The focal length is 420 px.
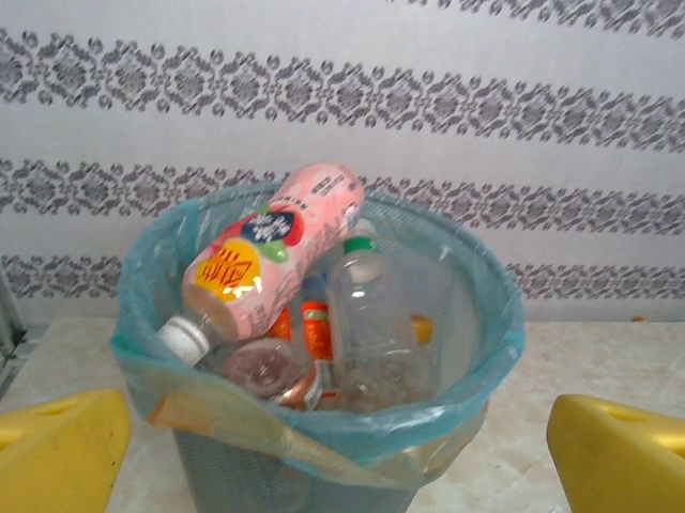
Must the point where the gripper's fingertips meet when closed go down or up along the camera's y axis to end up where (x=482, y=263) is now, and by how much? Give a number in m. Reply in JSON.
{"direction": "up", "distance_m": 0.032}

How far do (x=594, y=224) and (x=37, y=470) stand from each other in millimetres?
738

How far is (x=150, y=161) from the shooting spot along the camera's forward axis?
50.0cm

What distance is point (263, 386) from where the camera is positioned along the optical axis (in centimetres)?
23.2

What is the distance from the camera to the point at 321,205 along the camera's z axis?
12.76 inches

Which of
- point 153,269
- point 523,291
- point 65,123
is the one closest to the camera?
point 153,269

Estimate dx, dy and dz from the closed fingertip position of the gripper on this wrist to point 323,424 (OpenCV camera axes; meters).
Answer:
(-0.006, 0.037, 0.088)

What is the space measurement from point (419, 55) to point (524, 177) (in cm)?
23.3

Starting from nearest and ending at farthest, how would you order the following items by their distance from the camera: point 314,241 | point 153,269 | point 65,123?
point 153,269, point 314,241, point 65,123

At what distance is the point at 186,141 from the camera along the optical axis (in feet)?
1.617

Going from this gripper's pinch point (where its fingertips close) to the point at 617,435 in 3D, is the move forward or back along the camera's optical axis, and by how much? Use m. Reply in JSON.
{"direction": "back", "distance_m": 0.021}

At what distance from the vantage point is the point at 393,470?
0.659ft

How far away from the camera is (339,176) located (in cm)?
33.9

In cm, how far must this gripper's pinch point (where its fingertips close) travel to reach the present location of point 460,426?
14.8

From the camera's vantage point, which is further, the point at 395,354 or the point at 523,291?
the point at 523,291

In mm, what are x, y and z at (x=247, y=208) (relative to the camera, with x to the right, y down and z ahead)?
(-77, -45, 373)

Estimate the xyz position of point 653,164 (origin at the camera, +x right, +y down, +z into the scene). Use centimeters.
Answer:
(45.7, -13.8, 59.8)

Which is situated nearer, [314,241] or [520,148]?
[314,241]

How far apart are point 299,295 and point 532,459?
37.0cm

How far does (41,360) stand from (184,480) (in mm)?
266

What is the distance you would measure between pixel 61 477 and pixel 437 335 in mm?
318

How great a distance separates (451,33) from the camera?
46.7 cm

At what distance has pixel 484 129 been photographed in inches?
21.14

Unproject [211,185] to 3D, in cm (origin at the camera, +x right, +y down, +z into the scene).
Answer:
(-15.5, -9.4, 52.8)

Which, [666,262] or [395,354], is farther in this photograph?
[666,262]

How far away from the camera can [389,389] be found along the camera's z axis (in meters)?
0.263

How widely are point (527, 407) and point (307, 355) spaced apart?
439 millimetres
